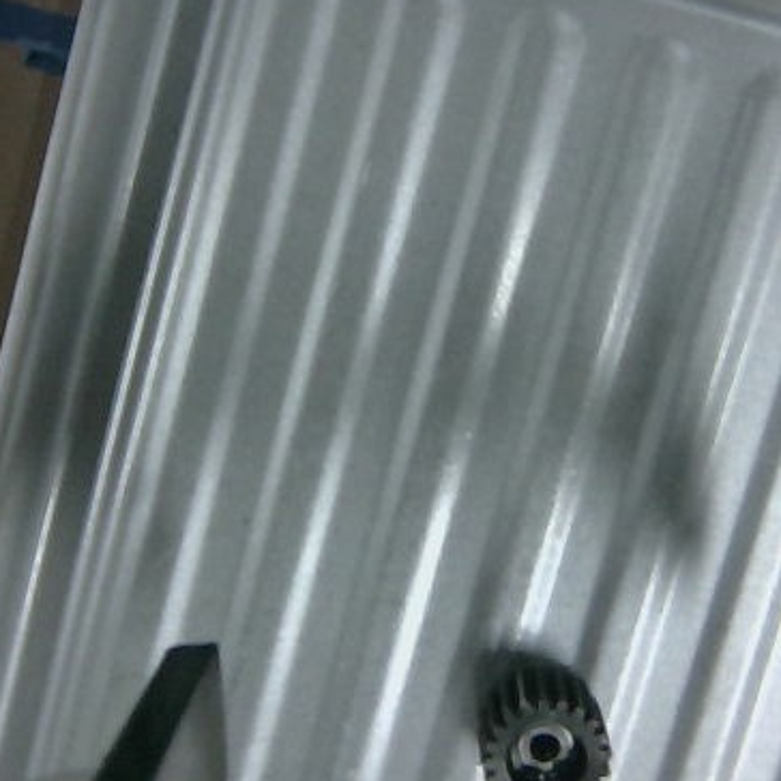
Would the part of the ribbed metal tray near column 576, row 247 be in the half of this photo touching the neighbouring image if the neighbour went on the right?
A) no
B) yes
B

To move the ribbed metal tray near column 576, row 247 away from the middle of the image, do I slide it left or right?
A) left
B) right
B

